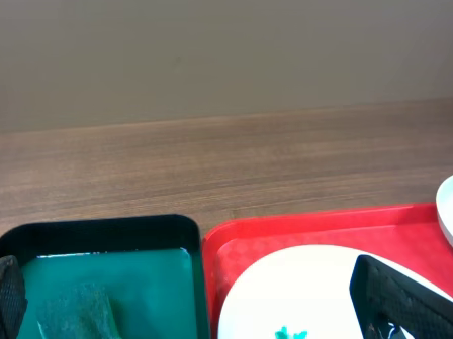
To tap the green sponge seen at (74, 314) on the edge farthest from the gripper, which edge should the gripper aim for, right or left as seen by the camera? left
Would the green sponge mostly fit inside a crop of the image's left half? yes
